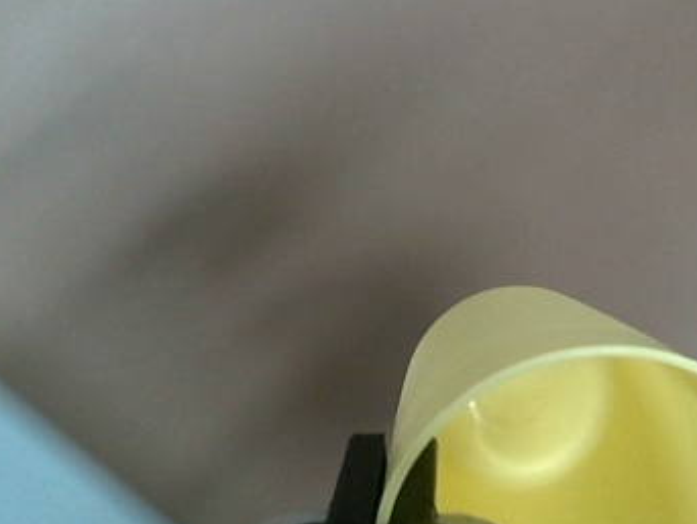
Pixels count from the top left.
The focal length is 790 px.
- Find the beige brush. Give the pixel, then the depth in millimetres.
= Not in the image.
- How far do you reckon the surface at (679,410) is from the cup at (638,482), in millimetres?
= 23
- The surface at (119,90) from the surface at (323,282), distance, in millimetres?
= 107
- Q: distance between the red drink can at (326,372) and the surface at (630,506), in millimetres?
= Not in view.
